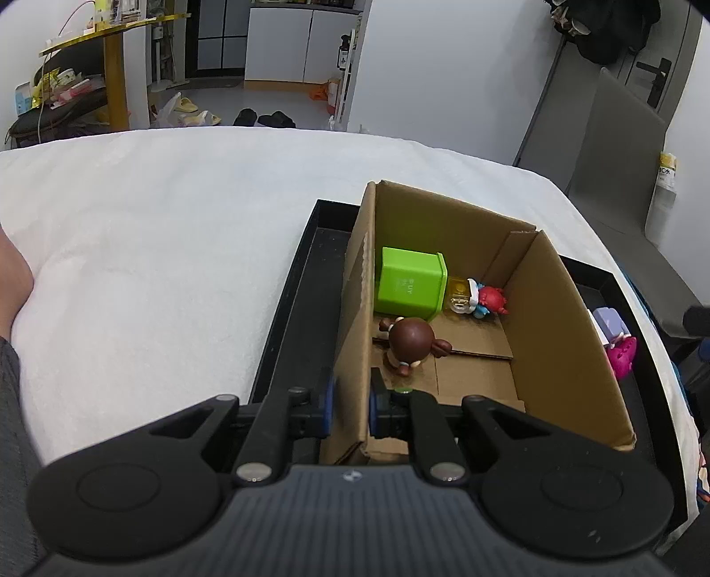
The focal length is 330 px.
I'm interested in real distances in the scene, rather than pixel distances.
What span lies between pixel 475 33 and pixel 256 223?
1.43 meters

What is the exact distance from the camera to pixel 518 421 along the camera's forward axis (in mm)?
76

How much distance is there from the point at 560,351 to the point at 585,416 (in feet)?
0.17

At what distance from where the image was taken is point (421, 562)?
3.7cm

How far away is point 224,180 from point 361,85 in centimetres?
116.3

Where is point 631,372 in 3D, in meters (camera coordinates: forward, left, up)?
(0.281, -0.333, -0.089)

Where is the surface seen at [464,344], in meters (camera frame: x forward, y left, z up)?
(0.259, -0.093, -0.038)

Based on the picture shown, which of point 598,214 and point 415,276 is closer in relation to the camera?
point 415,276

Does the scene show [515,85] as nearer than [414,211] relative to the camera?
No

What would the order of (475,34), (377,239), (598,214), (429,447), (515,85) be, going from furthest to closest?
(515,85), (475,34), (598,214), (377,239), (429,447)

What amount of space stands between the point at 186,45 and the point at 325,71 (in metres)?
1.42

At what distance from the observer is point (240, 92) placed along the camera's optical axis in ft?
6.81

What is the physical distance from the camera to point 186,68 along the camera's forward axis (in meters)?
2.25

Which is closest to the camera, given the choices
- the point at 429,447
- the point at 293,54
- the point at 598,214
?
the point at 429,447

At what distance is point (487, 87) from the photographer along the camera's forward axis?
4.015ft

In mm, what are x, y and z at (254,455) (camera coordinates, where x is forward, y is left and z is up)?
(63, 21, -34)

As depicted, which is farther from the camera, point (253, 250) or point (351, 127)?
point (351, 127)

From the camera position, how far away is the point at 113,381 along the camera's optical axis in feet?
0.64

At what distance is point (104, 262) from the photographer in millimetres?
274

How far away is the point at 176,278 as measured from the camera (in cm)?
27.5

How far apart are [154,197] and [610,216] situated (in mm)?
1040

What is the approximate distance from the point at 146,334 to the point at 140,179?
295 millimetres

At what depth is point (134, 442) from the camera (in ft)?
0.20
